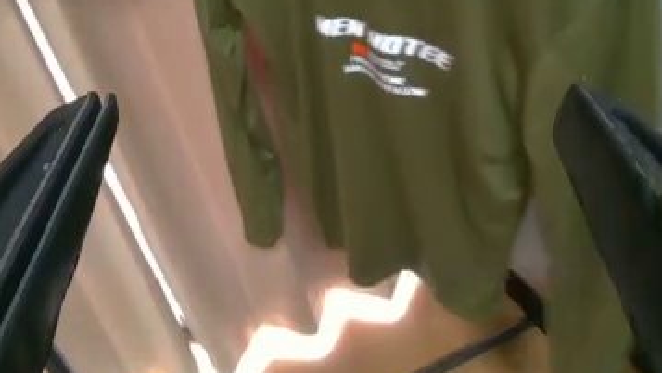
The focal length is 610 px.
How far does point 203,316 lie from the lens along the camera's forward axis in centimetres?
111.6

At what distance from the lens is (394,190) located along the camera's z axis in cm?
73.8

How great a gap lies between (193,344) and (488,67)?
81.7cm

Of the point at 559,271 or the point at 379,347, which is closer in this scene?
the point at 559,271

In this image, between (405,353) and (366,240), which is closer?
(366,240)

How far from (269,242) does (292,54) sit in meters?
0.34

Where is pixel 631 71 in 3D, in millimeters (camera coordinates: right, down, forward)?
(246, -95, 503)

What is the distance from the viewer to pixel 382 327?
3.986 ft

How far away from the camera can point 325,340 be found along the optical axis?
121.2 cm

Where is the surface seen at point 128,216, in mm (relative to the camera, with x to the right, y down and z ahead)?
(-321, 46, 937)

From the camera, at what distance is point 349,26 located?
614mm

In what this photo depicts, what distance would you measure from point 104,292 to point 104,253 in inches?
3.57

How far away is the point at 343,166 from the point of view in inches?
28.90

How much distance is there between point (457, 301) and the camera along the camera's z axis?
31.75 inches

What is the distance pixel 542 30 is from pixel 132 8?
1.708ft

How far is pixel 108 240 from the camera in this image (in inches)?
37.21

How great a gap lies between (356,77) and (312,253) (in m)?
0.53

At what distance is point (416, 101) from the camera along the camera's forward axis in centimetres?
63.8

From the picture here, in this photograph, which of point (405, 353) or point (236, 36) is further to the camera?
point (405, 353)

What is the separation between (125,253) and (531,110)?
0.69 m

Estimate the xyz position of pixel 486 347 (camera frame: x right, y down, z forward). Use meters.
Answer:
(0.281, 0.291, 1.138)
